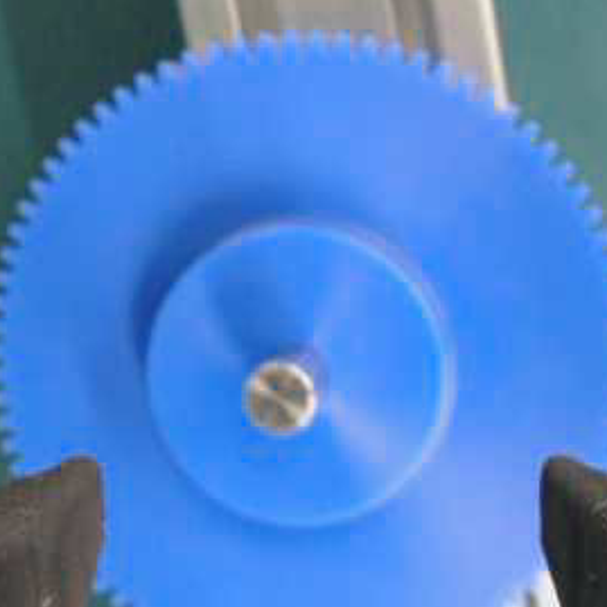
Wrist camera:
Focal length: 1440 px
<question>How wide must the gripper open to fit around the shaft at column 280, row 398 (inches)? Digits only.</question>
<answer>0.5</answer>
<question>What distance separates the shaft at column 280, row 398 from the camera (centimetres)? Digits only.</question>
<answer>24.7</answer>
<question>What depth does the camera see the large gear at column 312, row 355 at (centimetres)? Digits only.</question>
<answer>25.9</answer>
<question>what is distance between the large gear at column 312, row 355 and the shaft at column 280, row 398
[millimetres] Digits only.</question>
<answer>15</answer>
